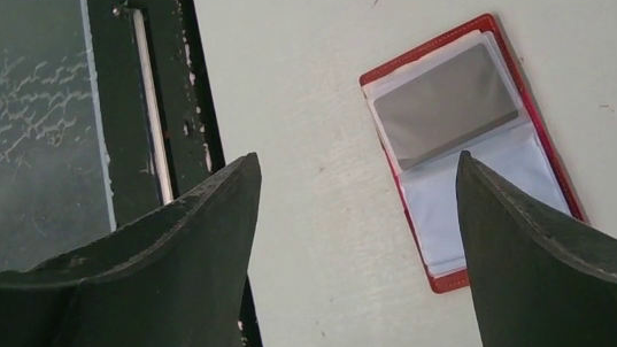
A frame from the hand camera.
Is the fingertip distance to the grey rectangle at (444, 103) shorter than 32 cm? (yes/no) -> Yes
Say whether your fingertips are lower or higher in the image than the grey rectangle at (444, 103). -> Lower
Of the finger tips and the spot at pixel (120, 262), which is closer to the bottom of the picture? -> The spot at pixel (120, 262)
